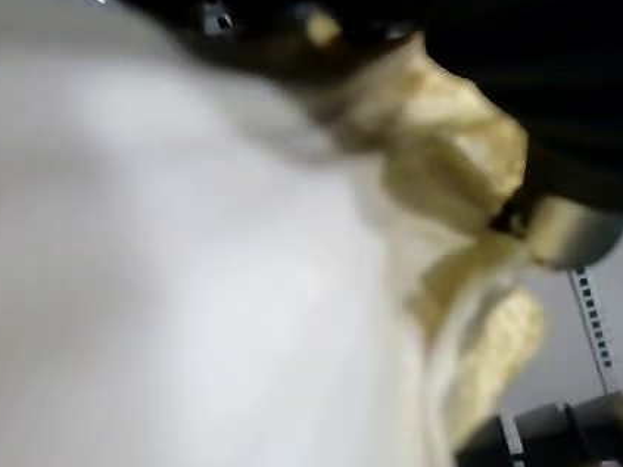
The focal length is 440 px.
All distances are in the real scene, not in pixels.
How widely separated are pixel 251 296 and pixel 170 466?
0.030 meters

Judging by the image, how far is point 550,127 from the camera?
71mm

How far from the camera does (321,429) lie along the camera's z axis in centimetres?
8.6

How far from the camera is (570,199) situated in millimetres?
88

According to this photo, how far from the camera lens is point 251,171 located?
0.316 ft

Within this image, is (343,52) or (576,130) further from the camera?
(343,52)

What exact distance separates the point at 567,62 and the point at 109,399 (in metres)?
0.077

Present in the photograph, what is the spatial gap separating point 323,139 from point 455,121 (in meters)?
0.052

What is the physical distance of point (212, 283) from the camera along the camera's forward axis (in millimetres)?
78

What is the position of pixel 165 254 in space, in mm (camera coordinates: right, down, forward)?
(-24, 3, 74)

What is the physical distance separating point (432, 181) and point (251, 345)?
8.4 cm

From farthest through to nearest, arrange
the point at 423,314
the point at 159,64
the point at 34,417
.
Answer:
the point at 423,314 → the point at 159,64 → the point at 34,417

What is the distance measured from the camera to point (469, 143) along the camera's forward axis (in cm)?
14.7

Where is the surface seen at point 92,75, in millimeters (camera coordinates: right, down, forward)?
(-39, -28, 81)

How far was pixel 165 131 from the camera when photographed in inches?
3.39

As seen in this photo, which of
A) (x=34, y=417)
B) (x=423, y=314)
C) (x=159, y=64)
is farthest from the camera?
(x=423, y=314)

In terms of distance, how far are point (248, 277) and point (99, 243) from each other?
0.085ft

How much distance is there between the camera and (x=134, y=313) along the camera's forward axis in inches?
2.67

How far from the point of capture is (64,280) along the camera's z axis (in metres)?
0.064

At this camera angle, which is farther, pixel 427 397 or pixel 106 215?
pixel 427 397

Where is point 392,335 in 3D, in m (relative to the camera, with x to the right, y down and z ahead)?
(0.021, 0.026, 0.114)

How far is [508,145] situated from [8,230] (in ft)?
0.470
